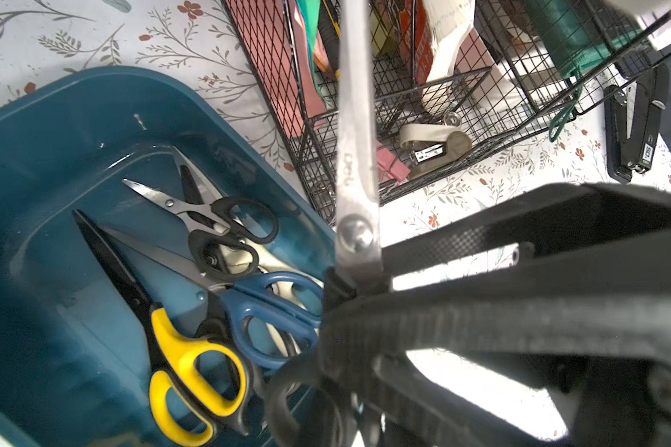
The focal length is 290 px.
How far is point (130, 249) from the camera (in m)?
0.206
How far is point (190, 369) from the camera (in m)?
0.185
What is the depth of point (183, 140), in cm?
22.2
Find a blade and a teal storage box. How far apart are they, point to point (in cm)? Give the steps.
Blade: at (164, 256), depth ≈ 20.6 cm
Teal storage box: at (46, 351), depth ≈ 16.6 cm
Gap across the image ≈ 6.3 cm
Depth gap = 20.6 − 16.6 = 4.0 cm
Total distance = √(gap across the image² + depth gap²) = √(6.3² + 4.0²) = 7.5 cm
